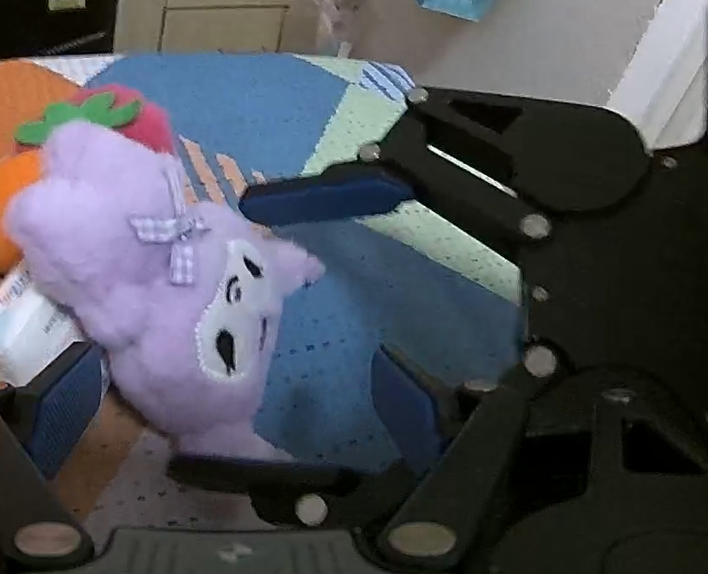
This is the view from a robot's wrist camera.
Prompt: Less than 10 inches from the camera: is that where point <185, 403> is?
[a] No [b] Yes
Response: b

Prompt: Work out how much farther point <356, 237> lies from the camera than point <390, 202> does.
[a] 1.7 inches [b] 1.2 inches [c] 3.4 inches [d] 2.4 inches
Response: c

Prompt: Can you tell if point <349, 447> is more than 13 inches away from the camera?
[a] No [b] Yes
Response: a

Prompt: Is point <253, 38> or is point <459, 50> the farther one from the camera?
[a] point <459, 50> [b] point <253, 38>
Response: b

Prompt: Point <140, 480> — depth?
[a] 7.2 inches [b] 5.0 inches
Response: a

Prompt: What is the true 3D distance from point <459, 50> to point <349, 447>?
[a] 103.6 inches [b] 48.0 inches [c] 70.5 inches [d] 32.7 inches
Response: d

